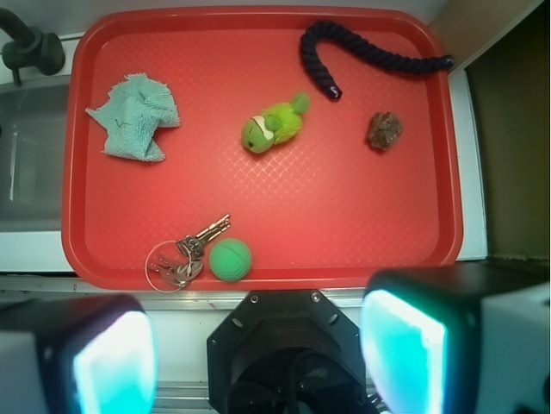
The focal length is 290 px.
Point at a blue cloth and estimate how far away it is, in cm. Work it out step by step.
Pixel: (133, 116)
Edges: (108, 135), (175, 104)
Apparent span = √((175 - 108)² + (135 - 104)²) = 74 px
Real span ≈ 7.6 cm
Distance from the camera = focal length · real span / apparent span = 290 · 7.6 / 74 = 29.8 cm
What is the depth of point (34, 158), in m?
0.298
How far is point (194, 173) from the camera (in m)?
0.294
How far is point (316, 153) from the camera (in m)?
0.300
